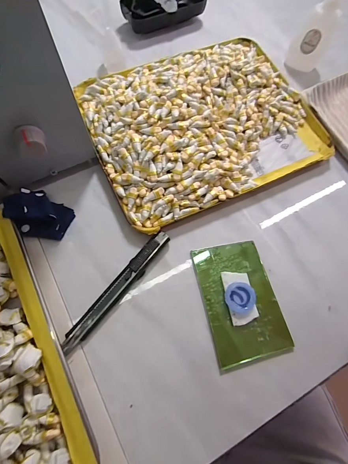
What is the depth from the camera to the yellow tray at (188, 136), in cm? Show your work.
Edge pixels: (107, 179), (302, 96)
Physical span across the line of sight ≈ 23.4 cm
Span in pixels = sqrt((302 - 107)^2 + (179 - 96)^2) = 212 px
Focal length ≈ 250 px
Depth = focal length * physical span / span in pixels = 250 * 23.4 / 212 = 27.6 cm
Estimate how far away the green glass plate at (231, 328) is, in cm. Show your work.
Edge pixels: (228, 244), (257, 359)
Physical span across the line of sight ≈ 10.9 cm
Span in pixels = sqrt((257 - 228)^2 + (359 - 244)^2) = 119 px
Depth = focal length * physical span / span in pixels = 250 * 10.9 / 119 = 22.9 cm
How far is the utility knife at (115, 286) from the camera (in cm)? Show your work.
Edge pixels: (167, 234), (63, 353)
Physical span across the line of sight ≈ 14.3 cm
Span in pixels = sqrt((167 - 63)^2 + (353 - 234)^2) = 158 px
Depth = focal length * physical span / span in pixels = 250 * 14.3 / 158 = 22.6 cm
